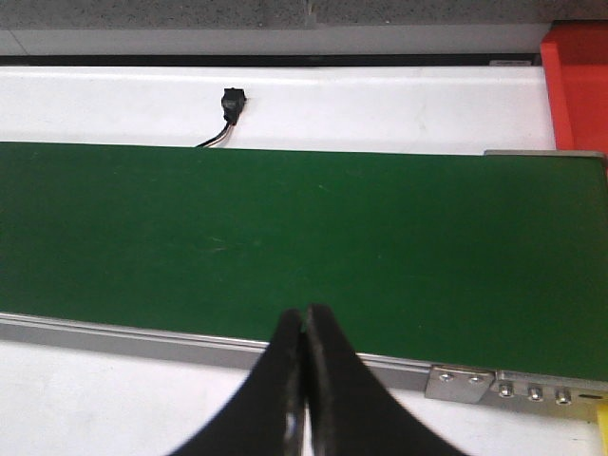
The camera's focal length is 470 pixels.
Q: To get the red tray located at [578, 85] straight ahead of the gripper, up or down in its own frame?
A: Move up.
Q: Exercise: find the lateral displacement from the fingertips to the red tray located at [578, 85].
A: From here, 25.1 centimeters to the right.
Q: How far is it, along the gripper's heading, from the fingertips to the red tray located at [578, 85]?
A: Approximately 35.6 centimeters.
